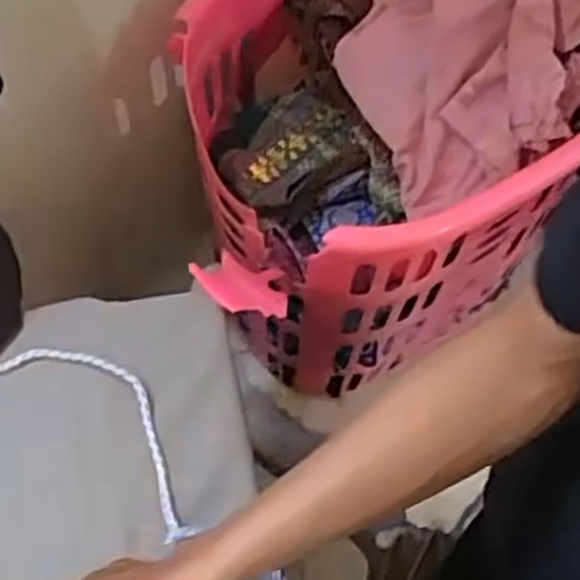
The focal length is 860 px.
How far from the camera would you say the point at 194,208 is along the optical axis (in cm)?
120.2

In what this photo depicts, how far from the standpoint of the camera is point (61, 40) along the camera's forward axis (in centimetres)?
90.3

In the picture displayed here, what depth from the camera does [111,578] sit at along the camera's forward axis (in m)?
0.49

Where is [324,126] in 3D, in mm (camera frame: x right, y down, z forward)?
(35, -165, 888)

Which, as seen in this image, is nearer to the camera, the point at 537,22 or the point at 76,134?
the point at 537,22

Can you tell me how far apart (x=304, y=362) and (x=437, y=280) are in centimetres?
21.7

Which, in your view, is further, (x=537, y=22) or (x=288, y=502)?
(x=537, y=22)

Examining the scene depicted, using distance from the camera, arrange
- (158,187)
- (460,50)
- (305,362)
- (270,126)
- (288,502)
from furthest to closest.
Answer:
1. (158,187)
2. (305,362)
3. (270,126)
4. (460,50)
5. (288,502)

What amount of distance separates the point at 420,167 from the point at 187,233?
1.594ft

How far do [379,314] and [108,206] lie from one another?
43.2cm

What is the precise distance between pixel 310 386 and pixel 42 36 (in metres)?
0.49

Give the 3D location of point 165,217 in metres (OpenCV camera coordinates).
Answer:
(-0.171, -0.098, 1.190)

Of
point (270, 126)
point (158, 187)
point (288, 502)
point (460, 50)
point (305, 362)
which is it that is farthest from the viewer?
point (158, 187)

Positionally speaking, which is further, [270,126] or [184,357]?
[270,126]

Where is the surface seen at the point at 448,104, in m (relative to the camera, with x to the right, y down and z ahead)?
(0.142, -0.165, 0.783)

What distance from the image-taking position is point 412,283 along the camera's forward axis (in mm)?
837

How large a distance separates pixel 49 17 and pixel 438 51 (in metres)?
0.39

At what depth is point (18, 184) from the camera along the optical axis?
1041 millimetres

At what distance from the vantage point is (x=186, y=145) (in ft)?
3.64

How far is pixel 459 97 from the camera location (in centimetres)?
78.0

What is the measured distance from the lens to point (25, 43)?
34.66 inches

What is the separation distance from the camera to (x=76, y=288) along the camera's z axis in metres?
1.20

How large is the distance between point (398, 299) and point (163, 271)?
49.9 cm
